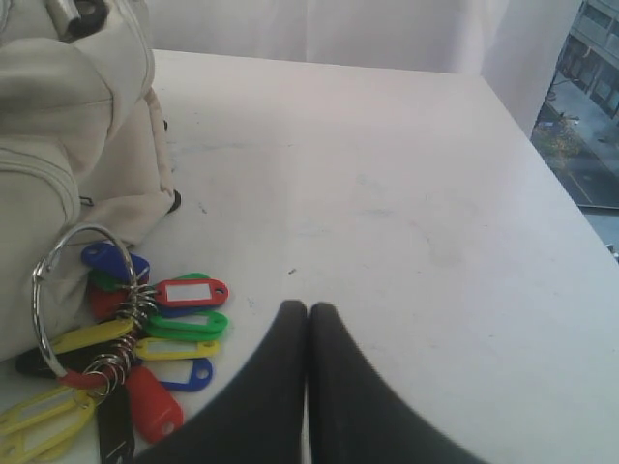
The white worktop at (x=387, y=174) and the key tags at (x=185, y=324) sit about 25 cm from each other.
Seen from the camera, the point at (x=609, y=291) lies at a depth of 35 cm.
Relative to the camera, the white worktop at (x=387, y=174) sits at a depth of 46 cm.
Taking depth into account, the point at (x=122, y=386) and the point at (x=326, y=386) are 22 cm apart.
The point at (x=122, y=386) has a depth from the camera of 26 cm.
